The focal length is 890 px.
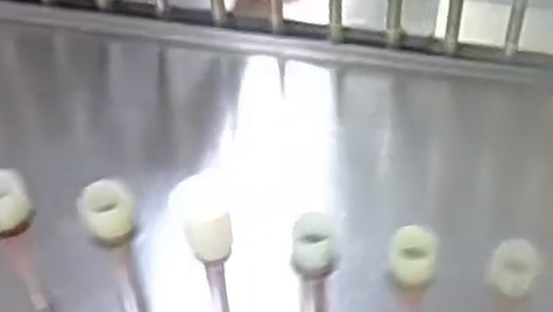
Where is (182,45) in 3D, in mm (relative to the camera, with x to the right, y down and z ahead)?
(-78, -93, 791)

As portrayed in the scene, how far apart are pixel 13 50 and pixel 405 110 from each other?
0.365m

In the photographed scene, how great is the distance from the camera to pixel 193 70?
80.2 cm

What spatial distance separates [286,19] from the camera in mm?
782

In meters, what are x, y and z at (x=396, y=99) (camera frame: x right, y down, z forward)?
(0.114, -0.054, 0.840)

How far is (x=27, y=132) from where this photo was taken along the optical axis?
93.3cm

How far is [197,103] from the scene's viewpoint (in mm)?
850

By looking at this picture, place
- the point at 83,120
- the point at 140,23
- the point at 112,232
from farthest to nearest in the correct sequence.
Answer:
the point at 83,120 → the point at 140,23 → the point at 112,232

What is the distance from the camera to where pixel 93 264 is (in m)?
0.987

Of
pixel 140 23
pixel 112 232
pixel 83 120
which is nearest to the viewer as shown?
pixel 112 232

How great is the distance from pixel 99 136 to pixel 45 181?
0.089 metres

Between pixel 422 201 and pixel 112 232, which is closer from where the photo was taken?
pixel 112 232

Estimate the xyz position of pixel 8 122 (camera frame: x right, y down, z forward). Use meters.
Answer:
(-0.259, -0.030, 0.930)

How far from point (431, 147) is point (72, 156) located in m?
0.363

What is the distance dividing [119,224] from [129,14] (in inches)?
15.50

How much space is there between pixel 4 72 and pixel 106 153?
11.9 cm

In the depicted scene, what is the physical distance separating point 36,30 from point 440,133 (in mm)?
380

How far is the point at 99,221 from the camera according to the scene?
44.0 centimetres

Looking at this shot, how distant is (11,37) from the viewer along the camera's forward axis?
2.823 ft

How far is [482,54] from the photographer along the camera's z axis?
2.498 feet

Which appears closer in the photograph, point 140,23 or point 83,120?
point 140,23

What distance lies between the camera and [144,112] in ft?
2.814

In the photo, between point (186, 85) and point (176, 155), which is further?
point (176, 155)
